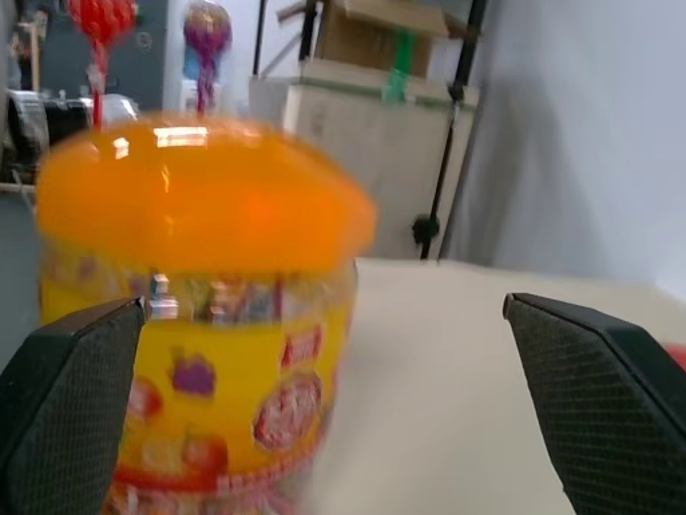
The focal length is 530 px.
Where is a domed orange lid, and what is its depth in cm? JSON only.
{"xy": [162, 191], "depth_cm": 17.5}
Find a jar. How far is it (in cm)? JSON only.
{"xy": [215, 218], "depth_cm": 17.2}
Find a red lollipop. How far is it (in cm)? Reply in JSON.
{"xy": [103, 3], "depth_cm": 22.8}
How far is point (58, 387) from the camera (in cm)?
6.5
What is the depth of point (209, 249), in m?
0.173
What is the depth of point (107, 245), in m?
0.181
